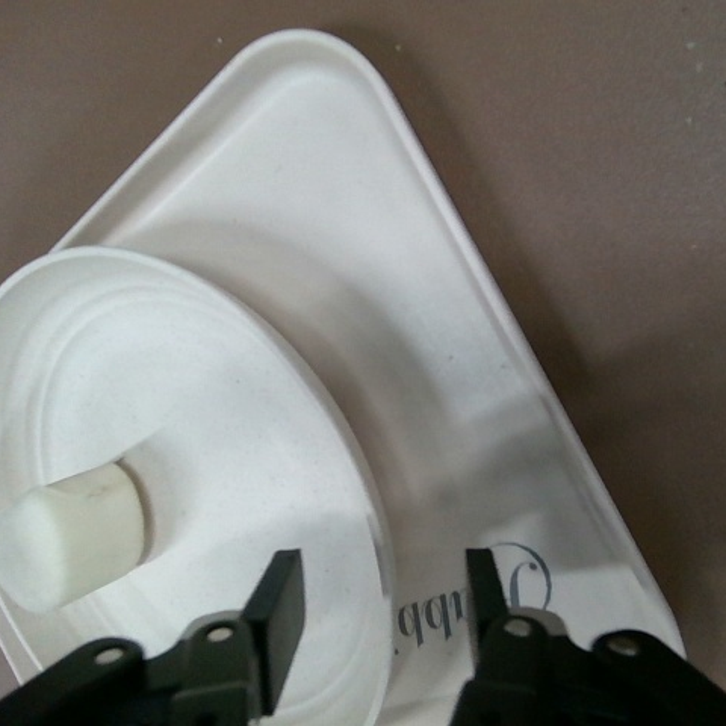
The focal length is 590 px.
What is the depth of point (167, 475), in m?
0.213
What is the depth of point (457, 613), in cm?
18.5
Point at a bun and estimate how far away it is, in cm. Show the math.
Position in the image: (68, 539)
Endpoints: (43, 486), (95, 590)
Span in the image = sqrt((95 - 43)**2 + (590 - 486)**2) = 116 px
Physical span ~ 4.1 cm
Depth = focal length * physical span / span in the image = 590 * 4.1 / 116 = 20.9 cm
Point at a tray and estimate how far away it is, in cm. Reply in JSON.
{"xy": [387, 273], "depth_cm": 16.9}
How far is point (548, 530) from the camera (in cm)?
16.6
